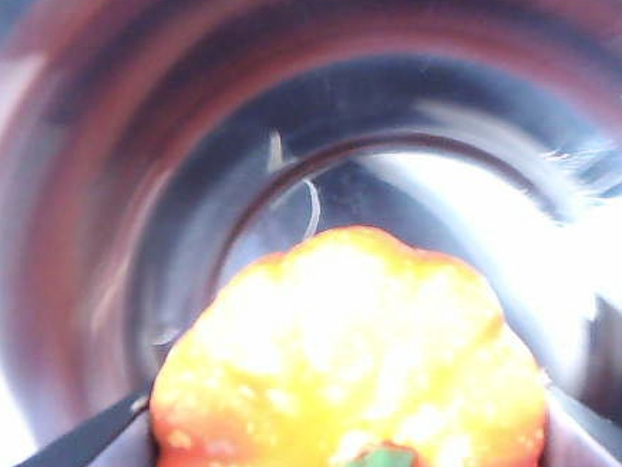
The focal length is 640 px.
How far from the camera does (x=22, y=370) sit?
16.2 cm

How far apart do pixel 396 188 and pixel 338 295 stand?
110 millimetres

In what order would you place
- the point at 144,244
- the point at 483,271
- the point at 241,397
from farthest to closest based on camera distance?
1. the point at 483,271
2. the point at 144,244
3. the point at 241,397

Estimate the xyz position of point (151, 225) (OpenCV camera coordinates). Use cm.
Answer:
(-4.4, -0.2, 18.3)

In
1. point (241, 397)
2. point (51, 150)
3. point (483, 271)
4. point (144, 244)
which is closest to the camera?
point (241, 397)

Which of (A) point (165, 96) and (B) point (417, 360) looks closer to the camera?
(B) point (417, 360)

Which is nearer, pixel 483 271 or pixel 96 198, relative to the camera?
pixel 96 198

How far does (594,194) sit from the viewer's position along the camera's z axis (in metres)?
0.198

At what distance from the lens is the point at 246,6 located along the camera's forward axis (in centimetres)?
16.5

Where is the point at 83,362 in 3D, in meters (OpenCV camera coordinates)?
(-0.061, 0.035, 0.174)

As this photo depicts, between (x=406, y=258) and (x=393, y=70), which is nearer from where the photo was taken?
(x=406, y=258)

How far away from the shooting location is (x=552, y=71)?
0.607ft

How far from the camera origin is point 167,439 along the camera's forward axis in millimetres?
112

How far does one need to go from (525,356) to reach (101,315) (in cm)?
11.4

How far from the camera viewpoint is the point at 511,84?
19.1cm

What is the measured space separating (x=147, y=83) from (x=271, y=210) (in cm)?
5.6

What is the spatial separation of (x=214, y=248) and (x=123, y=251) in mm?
28

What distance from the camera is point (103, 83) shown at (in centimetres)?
15.9

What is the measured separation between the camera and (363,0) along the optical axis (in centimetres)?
17.3

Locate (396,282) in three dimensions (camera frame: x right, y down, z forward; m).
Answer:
(0.015, 0.009, 0.114)

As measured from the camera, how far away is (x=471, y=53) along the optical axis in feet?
0.614

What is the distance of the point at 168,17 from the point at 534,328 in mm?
146

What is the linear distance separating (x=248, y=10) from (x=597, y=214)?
121mm
